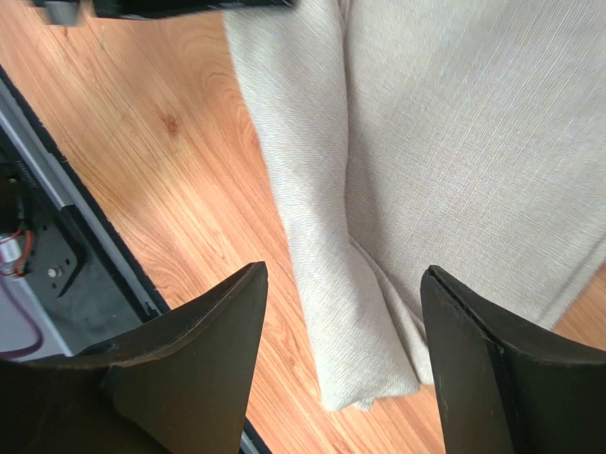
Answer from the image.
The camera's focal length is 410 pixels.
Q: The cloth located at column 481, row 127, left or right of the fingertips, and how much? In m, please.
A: right: 0.066 m
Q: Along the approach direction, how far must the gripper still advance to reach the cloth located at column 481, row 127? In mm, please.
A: approx. 76 mm
